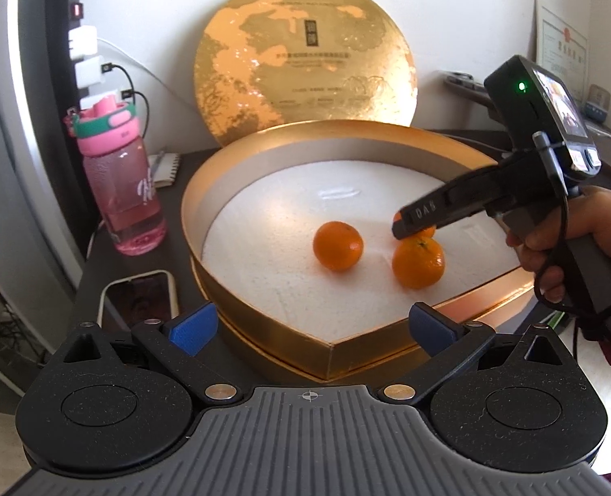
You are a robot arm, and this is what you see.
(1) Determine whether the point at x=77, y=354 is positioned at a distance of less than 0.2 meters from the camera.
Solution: yes
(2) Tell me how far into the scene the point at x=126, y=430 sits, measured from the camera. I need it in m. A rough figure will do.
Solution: Its depth is about 0.04 meters.
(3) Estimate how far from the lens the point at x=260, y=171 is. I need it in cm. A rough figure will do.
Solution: Close to 39 centimeters.
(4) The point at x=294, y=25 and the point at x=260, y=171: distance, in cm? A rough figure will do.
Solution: It's about 24 centimeters.
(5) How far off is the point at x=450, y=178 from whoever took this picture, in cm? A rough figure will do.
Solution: About 39 centimeters.
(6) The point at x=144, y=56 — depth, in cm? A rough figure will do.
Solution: Somewhere near 38 centimeters.
